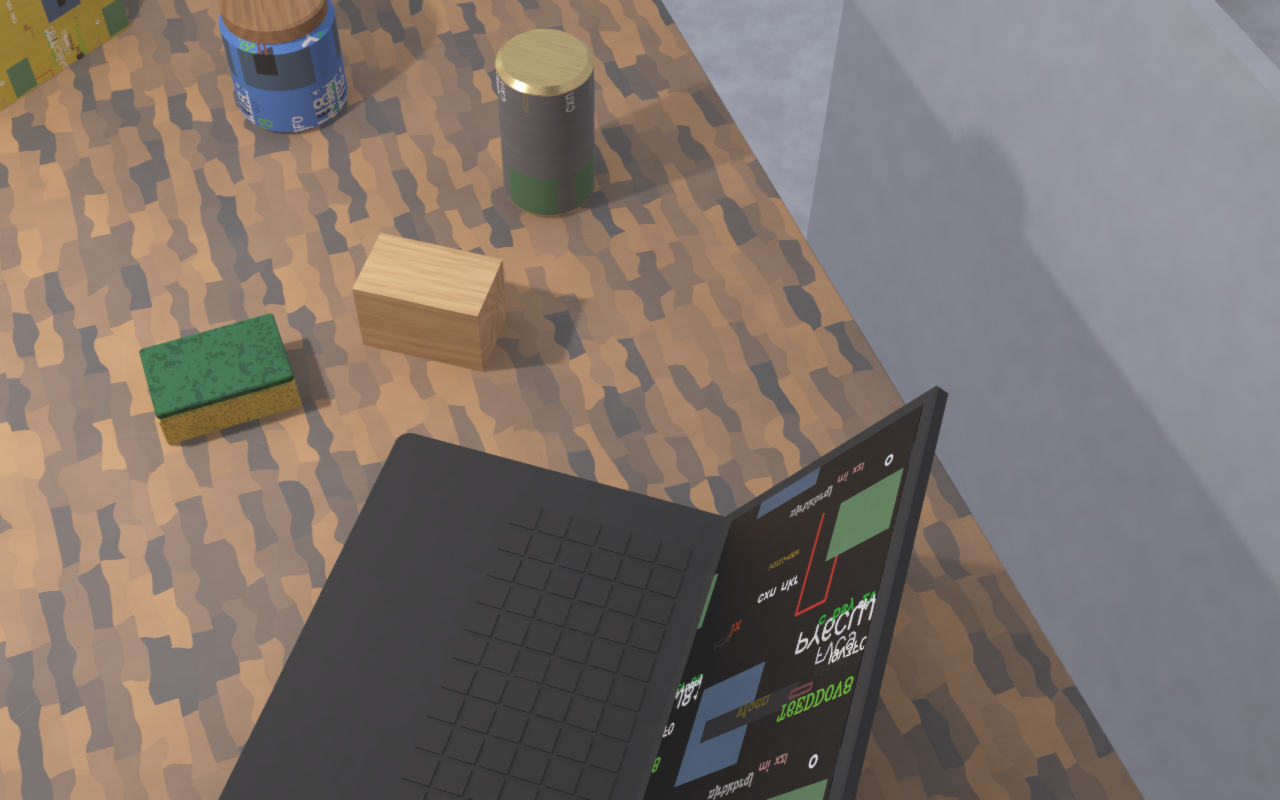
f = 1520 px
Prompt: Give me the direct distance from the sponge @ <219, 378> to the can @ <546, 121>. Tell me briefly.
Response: Close to 0.273 meters.

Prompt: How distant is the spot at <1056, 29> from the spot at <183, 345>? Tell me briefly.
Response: Roughly 0.746 meters in a straight line.

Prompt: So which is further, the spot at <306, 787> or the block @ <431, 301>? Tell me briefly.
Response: Probably the block @ <431, 301>.

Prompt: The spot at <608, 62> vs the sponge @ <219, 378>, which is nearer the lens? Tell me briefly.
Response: the sponge @ <219, 378>

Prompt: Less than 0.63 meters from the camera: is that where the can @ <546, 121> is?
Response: No

